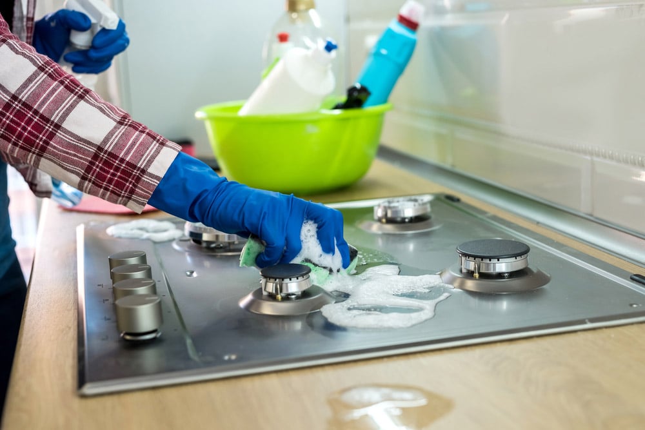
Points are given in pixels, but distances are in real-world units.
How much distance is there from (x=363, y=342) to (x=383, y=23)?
1173 mm

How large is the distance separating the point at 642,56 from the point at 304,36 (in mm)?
933

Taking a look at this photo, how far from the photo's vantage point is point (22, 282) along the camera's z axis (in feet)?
4.27

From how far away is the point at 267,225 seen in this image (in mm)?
839

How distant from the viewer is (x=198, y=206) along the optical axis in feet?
2.82

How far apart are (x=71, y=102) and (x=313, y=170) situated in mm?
577

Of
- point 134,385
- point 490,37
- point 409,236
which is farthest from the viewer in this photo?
point 490,37

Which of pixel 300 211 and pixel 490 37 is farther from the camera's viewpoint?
pixel 490 37

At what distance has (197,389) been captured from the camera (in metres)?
0.60

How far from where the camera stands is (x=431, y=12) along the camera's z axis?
4.86 ft

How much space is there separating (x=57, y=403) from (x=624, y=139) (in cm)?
78

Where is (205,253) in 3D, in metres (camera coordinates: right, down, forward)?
(-0.17, 0.05, 1.02)

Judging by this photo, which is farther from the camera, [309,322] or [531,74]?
[531,74]

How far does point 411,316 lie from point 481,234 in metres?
0.37

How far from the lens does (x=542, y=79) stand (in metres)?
1.14

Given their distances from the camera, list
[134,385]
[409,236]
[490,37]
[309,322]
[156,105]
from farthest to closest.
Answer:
[156,105], [490,37], [409,236], [309,322], [134,385]

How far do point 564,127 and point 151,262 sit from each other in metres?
0.65

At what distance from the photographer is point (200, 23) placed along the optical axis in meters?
1.75

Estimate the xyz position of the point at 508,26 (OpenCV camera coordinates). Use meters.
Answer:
(0.32, -0.32, 1.21)

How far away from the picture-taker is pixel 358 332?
69 cm

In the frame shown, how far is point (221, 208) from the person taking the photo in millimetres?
851

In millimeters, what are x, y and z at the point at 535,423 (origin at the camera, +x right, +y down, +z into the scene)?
(157, 155, 531)

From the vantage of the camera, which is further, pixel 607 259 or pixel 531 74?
pixel 531 74
